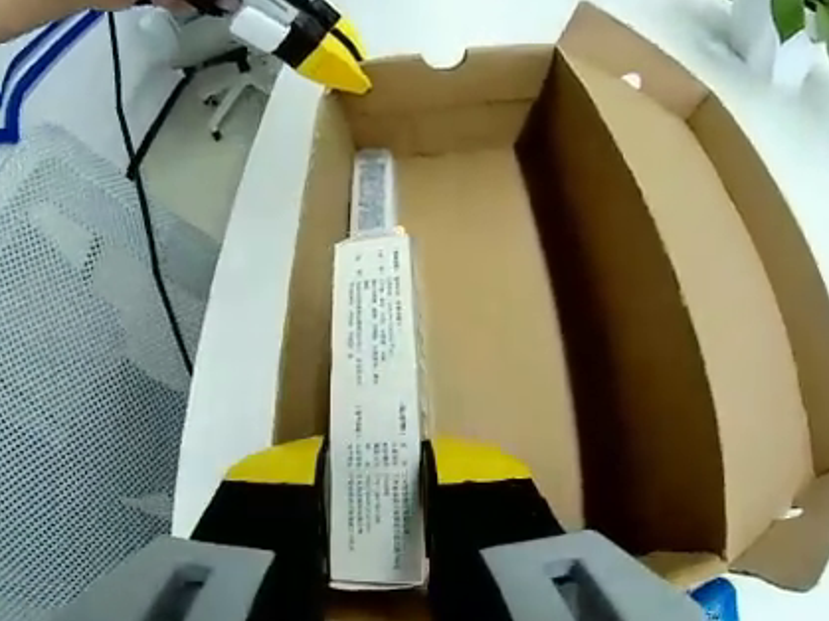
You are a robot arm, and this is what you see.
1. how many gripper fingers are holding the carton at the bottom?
two
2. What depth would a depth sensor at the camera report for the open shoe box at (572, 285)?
22.6 centimetres
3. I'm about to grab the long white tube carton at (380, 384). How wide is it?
2.7 centimetres
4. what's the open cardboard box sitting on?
It's sitting on a white tabletop.
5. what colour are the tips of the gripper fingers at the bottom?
The tips are yellow.
